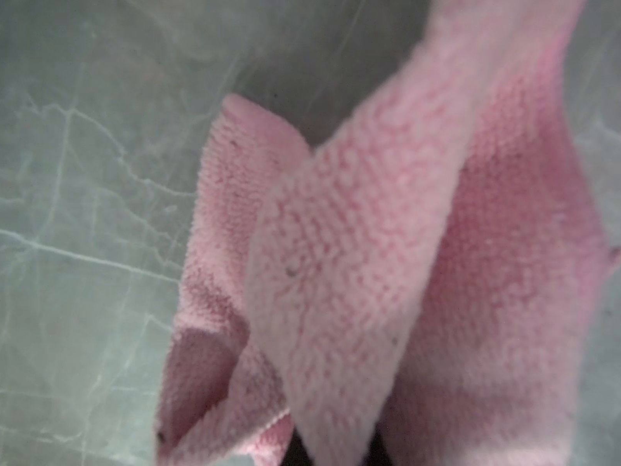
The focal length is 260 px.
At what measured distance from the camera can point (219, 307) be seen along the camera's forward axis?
0.089 m

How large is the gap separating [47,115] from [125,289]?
0.059 metres

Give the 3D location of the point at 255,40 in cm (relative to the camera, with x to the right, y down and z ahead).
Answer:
(-1.5, -5.1, 7.4)

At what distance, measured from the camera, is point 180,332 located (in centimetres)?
9.3

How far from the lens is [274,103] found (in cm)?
7.8

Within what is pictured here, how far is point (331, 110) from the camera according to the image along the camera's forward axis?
0.249 feet

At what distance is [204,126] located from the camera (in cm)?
8.2

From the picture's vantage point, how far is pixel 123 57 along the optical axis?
8.0cm

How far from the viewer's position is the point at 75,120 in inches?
3.43

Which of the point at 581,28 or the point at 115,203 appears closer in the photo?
the point at 581,28

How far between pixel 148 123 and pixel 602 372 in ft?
0.553

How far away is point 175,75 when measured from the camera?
0.261 feet

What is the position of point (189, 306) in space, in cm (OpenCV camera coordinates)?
(-4.1, 2.3, 9.1)

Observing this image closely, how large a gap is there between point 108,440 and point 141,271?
0.274 ft

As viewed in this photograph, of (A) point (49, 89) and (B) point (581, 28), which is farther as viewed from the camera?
(A) point (49, 89)

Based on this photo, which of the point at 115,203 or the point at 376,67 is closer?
the point at 376,67

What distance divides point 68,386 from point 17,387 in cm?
2.4

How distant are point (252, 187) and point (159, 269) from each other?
0.164ft

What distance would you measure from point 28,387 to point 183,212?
10.9 centimetres

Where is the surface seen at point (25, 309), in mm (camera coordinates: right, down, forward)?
(-112, 28, 110)

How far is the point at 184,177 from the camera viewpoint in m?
0.087
